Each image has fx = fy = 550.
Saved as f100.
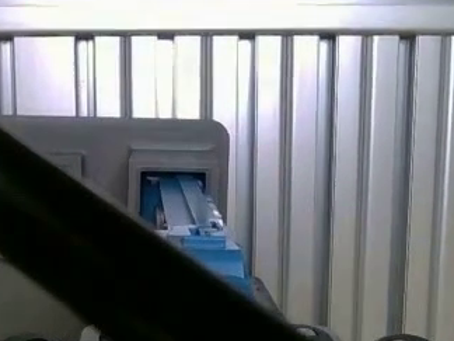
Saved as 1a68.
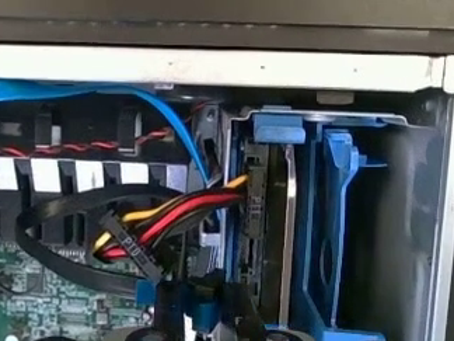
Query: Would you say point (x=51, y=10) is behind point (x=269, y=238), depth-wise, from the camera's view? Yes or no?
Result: no
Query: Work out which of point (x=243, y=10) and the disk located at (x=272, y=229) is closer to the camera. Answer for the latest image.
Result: point (x=243, y=10)
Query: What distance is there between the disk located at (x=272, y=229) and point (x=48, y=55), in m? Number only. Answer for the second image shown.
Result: 0.097
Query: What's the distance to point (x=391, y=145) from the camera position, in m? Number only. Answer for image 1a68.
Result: 0.223
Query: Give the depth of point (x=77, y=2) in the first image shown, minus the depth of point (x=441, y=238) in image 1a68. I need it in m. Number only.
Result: 0.077
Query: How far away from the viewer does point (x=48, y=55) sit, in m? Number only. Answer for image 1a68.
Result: 0.168
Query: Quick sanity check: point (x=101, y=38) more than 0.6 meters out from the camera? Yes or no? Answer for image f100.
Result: no
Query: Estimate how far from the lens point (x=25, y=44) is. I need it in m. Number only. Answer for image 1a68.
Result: 0.170
